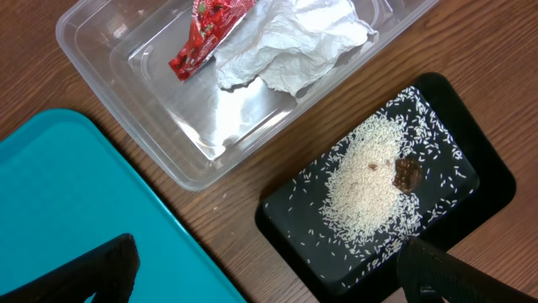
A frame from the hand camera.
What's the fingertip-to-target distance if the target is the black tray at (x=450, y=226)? About 13.8 in.
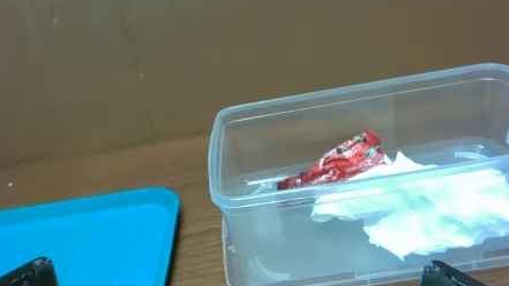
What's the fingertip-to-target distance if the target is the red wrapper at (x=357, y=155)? About 13.6 in.
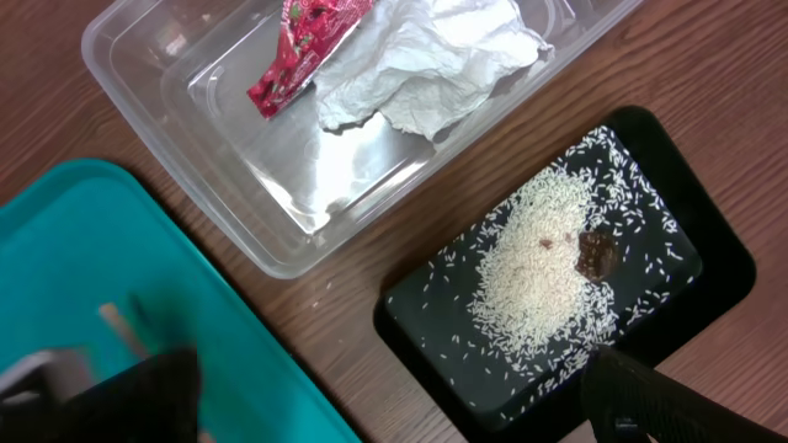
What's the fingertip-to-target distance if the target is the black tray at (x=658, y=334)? About 13.7 in.
